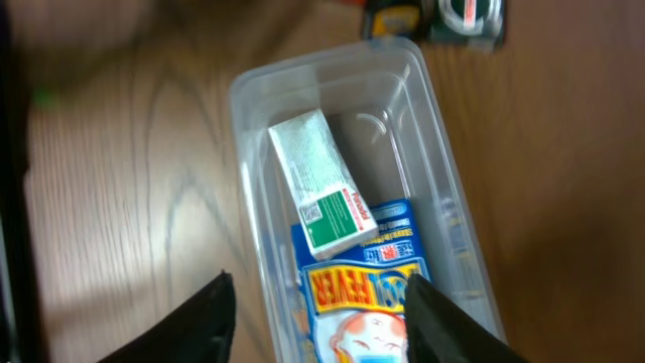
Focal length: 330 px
Query: How far are you from the white box at (314, 171)? Measure from the fingertips. (in cm)
Result: approximately 16.7 centimeters
Query: left/right distance from the fingertips to the blue packet at (368, 293)
(in cm)
Result: right: 3.8 centimeters
Query: Determine if the end effector, advanced 6 centimeters along its pointing direction, would still be short of the blue packet at (368, 293). Yes or no?
Result: yes
